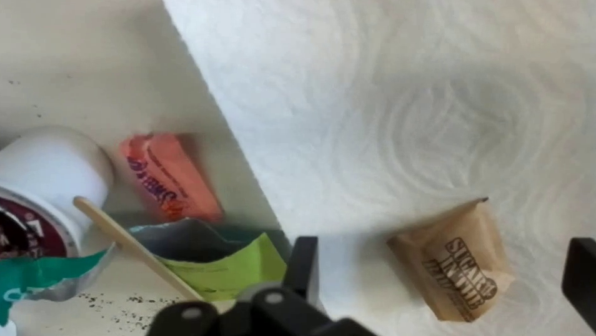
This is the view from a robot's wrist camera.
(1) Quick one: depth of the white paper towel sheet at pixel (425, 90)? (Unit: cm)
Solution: 16.4 centimeters
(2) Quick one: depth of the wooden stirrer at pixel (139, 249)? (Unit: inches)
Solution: 6.9 inches
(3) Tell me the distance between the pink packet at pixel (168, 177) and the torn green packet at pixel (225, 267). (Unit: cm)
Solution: 4.3 centimeters
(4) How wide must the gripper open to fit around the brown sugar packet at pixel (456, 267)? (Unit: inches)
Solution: 1.7 inches
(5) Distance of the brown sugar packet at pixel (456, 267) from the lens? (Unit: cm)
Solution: 19.9 centimeters
